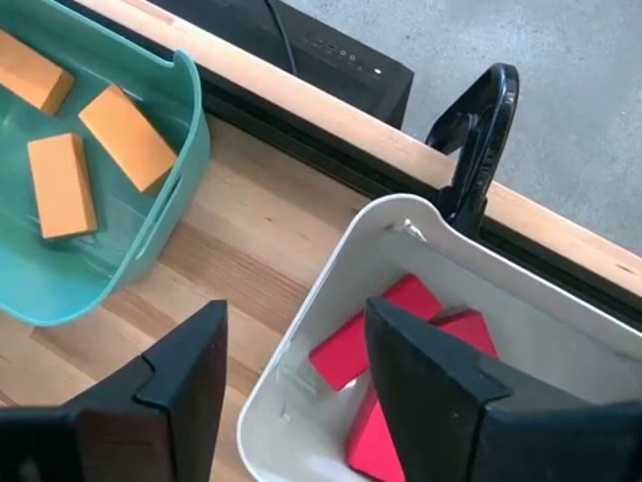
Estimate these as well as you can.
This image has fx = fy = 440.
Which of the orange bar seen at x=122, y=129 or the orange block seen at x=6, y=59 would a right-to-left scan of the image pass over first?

the orange bar

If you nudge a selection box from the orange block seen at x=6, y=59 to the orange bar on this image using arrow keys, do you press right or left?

right

